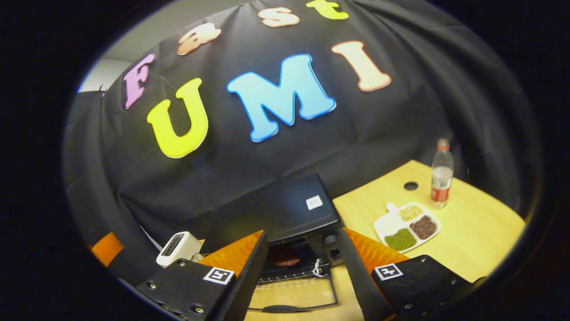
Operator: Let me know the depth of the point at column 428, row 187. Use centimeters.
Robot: 35.3 cm
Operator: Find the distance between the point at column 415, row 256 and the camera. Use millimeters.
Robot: 201 mm
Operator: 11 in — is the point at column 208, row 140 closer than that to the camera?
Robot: Nope
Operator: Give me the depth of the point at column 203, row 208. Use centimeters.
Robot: 59.8 cm
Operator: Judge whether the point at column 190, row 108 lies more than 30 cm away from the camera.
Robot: Yep
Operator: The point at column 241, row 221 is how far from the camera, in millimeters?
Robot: 361 mm
